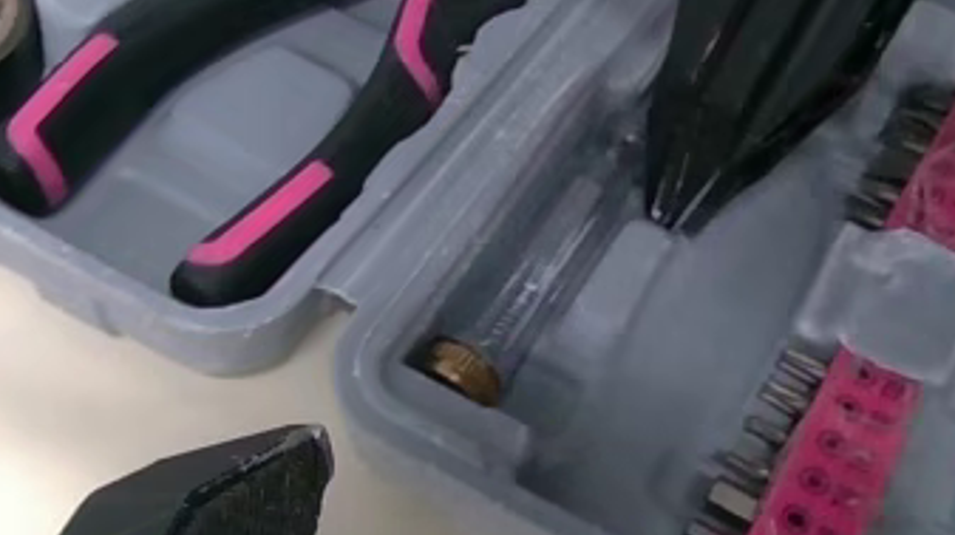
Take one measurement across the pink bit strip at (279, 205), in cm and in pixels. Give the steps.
Actual span ≈ 2.7 cm
Endpoints: (198, 266), (330, 168)
Span in pixels = sqrt((330 - 198)^2 + (266 - 168)^2) = 164 px
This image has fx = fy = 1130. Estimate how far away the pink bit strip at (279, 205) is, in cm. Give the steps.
Distance from the camera = focal length * actual span / span in pixels = 1130 * 2.7 / 164 = 18.6 cm
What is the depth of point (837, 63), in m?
0.19
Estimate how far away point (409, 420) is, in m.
0.16
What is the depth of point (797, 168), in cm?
22.2
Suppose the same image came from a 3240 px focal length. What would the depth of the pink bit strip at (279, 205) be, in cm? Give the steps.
Distance from the camera = focal length * actual span / span in pixels = 3240 * 2.7 / 164 = 53.3 cm
